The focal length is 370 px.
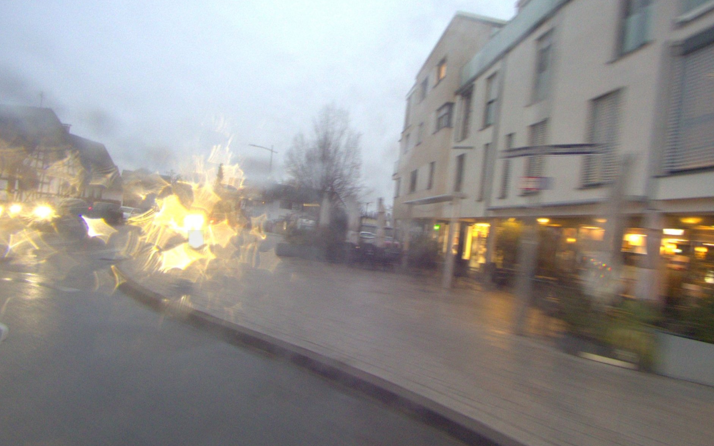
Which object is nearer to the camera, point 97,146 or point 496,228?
point 496,228

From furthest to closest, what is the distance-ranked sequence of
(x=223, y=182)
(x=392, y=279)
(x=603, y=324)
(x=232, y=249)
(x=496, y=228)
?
(x=223, y=182)
(x=232, y=249)
(x=496, y=228)
(x=392, y=279)
(x=603, y=324)

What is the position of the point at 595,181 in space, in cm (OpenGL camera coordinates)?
(646, 108, -1011)

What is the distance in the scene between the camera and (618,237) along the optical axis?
18.5 feet

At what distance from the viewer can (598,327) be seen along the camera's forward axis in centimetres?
520

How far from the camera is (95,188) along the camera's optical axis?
45048 mm

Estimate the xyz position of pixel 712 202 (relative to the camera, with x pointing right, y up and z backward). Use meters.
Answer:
(6.71, 0.38, -7.03)

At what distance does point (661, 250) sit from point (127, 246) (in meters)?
17.6

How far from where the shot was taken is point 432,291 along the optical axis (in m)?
10.3

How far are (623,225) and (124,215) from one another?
39416 mm

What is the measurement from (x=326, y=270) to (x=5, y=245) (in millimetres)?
9516

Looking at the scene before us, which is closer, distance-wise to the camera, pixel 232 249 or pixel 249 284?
pixel 249 284

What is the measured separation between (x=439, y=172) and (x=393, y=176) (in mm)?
12723

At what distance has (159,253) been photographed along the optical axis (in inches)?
560

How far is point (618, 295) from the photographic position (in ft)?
18.6

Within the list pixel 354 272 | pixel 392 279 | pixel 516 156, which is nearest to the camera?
pixel 516 156

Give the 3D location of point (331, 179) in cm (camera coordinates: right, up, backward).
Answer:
(-158, 255, -2312)

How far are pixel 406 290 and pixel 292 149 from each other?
560 inches

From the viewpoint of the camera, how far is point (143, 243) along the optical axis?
18.2 metres

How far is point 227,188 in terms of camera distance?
76399 mm

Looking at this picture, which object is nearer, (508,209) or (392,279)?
(392,279)

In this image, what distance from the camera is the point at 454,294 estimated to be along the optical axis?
10326mm

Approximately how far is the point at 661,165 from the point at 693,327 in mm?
4118
